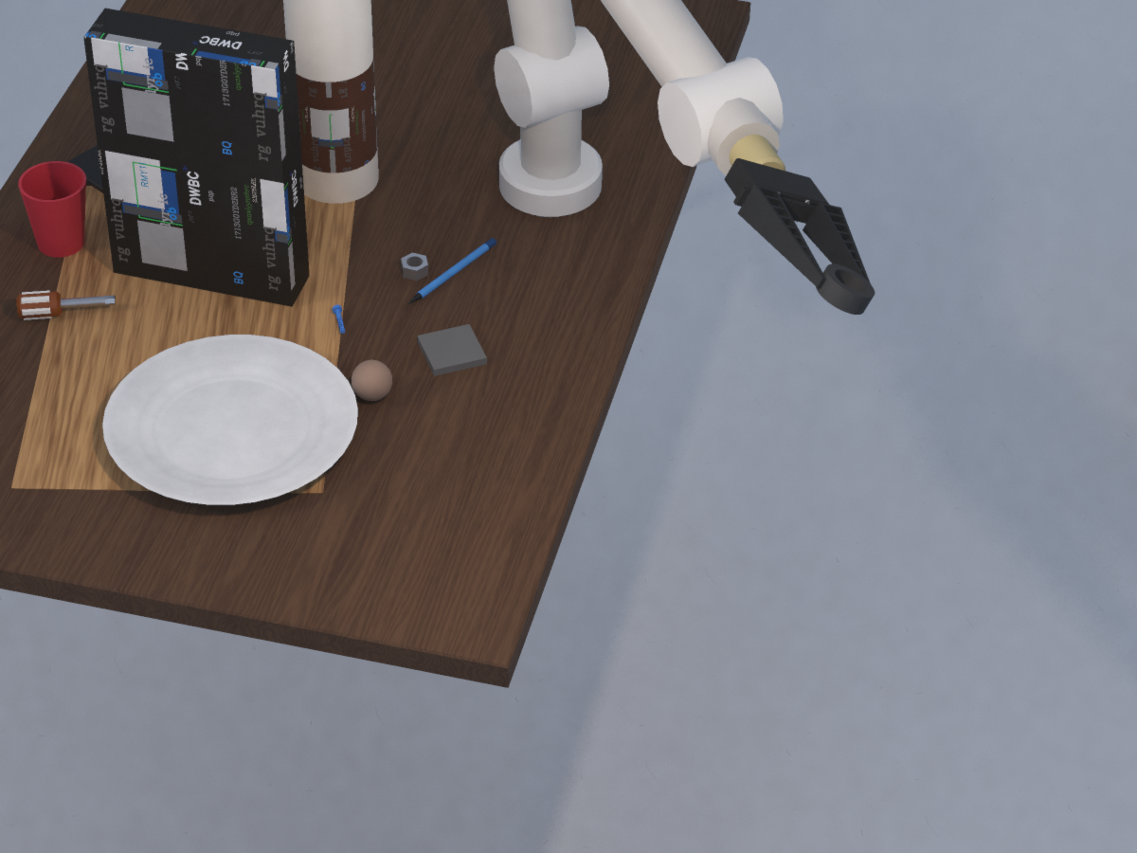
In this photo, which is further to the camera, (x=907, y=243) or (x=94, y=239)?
(x=907, y=243)

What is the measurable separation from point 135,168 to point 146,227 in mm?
74

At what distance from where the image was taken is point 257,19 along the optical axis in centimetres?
317.5

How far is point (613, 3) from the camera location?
2664 millimetres

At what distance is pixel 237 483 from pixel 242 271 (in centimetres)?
28.2

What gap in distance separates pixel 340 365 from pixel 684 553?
1.006 meters

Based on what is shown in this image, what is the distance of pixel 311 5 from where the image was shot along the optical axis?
9.072 feet

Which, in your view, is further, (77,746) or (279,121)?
(77,746)

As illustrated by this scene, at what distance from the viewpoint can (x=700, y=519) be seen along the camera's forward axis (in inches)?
145.08

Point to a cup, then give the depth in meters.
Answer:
(55, 206), 2.796 meters

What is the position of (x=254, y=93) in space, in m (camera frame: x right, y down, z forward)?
(-0.297, -0.315, 2.627)

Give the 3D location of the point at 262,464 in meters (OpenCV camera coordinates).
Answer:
(-0.288, 0.036, 2.620)

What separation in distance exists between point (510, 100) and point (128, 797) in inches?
40.19

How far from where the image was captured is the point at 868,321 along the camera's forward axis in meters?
3.990

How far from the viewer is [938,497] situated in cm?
372.3

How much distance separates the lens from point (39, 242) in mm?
2845

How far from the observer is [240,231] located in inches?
108.20
